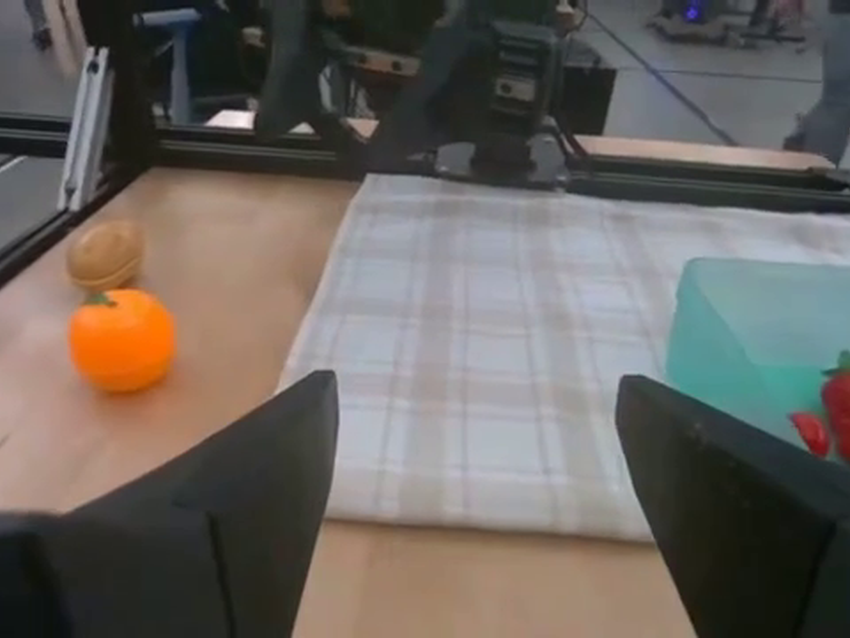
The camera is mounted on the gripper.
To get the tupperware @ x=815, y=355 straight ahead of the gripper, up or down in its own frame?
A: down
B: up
A
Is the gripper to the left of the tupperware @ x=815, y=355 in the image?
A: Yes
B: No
A
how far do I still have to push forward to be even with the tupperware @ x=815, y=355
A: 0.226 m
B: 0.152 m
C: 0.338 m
A
